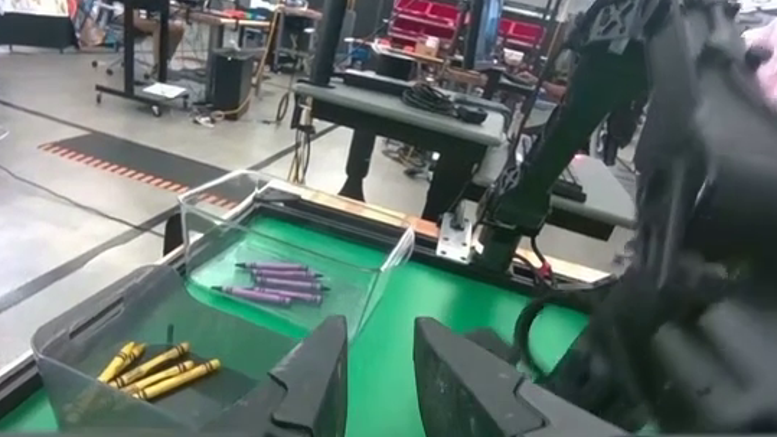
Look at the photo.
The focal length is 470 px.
Operator: Dragging the purple crayon at (251, 294) to the left in the image: toward the centre or away from the centre?
Robot: away from the centre
Operator: Is the horizontal gap from the gold crayon at (139, 372) to the left edge bigger than half the image width?
Robot: no
Operator: In the camera image, does the gold crayon at (139, 372) fail to be on the gripper's left?
Robot: no
